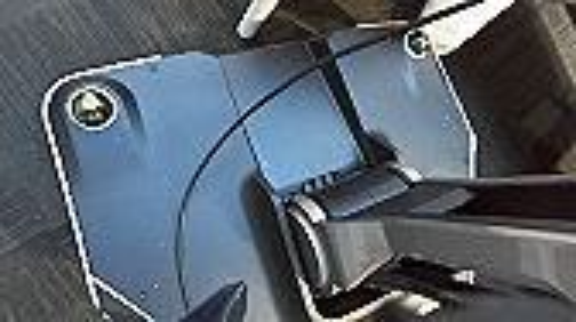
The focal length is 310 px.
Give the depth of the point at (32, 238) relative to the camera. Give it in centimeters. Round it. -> 55 centimeters
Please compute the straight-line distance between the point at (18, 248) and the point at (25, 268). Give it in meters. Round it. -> 0.04 meters
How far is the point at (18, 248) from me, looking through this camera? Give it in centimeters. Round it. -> 54 centimeters
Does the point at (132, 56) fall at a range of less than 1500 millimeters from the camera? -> Yep
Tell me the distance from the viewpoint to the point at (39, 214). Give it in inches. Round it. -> 22 inches
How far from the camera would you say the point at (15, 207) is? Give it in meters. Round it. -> 0.54 meters
